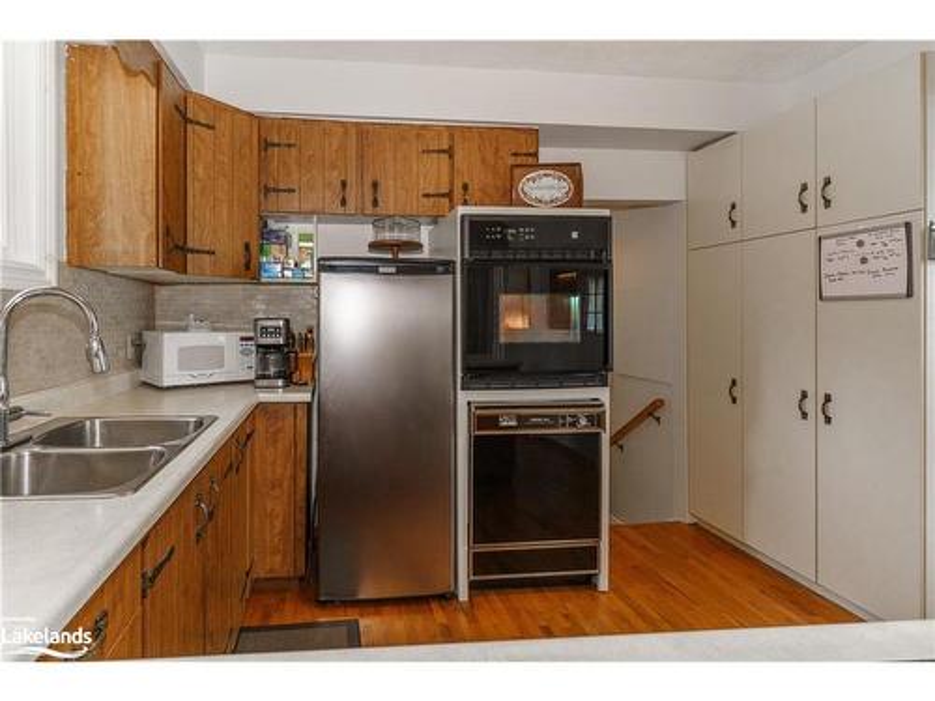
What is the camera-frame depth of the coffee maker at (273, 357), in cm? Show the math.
Opposite edges: (273, 317), (274, 387)
Physical size across the view ≈ 33.9 cm
Size in the image = √((274 - 273)² + (387 - 317)²) = 70 px
Focal length ≈ 680 px
Distance from the camera = focal length × physical size / size in the image = 680 × 33.9 / 70 = 329.3 cm
